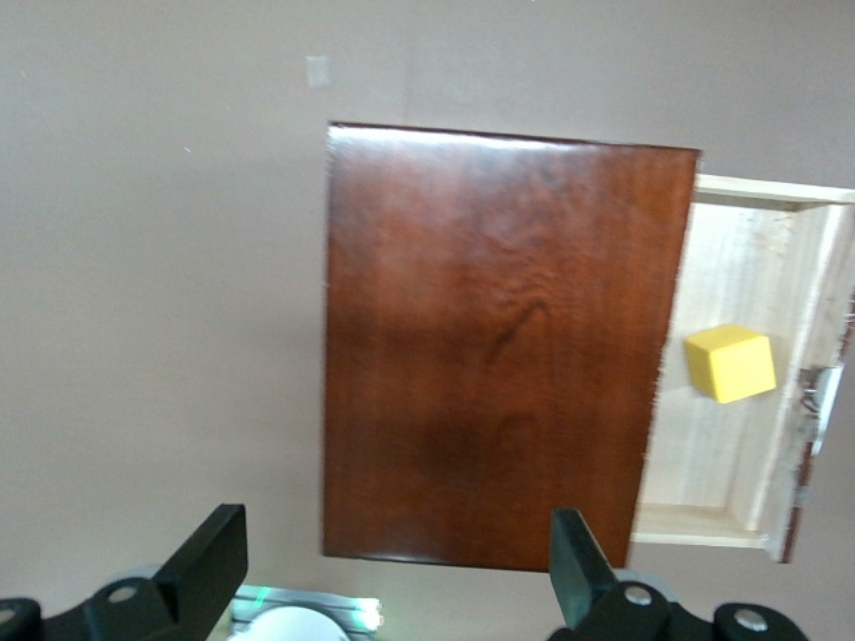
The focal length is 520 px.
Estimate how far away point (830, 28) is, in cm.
51.9
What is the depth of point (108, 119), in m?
0.555
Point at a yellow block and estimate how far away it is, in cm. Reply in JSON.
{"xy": [731, 367], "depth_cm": 43.0}
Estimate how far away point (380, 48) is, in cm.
53.3
